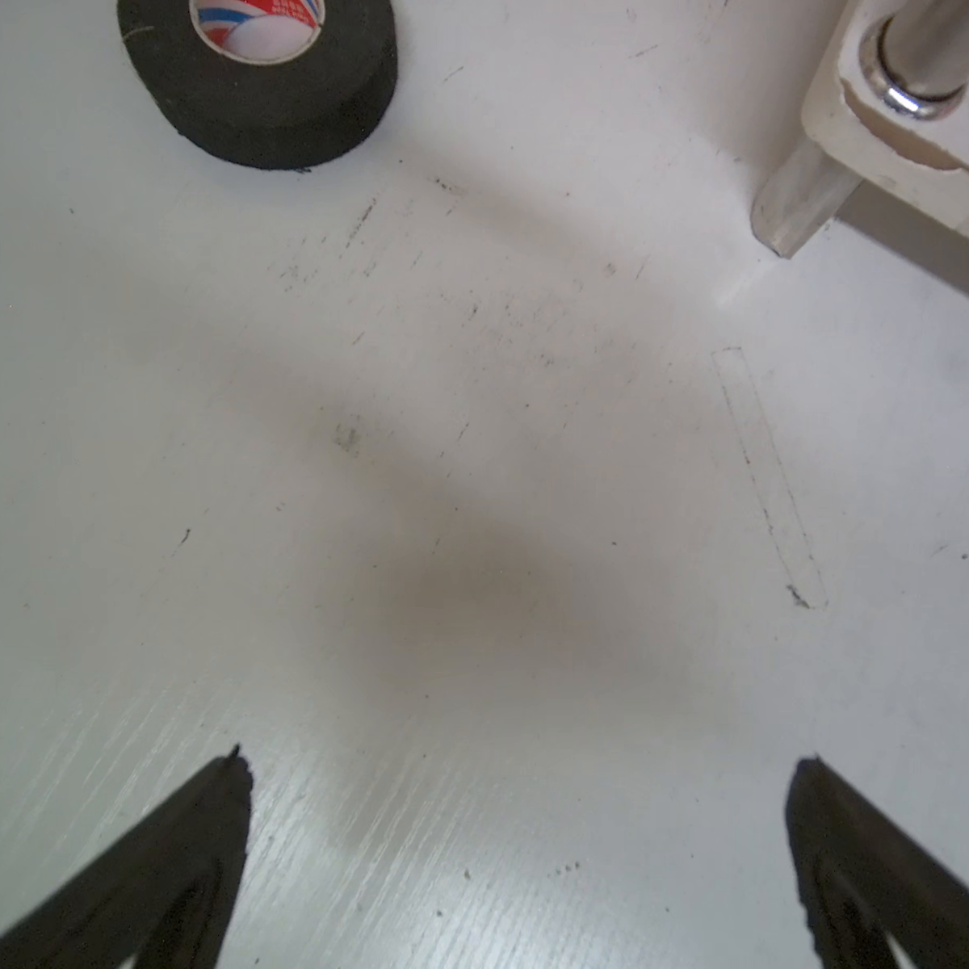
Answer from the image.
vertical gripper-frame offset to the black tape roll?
up: 11.7 cm

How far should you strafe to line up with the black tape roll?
left: 8.5 cm

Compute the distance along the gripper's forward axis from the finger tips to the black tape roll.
14.9 cm

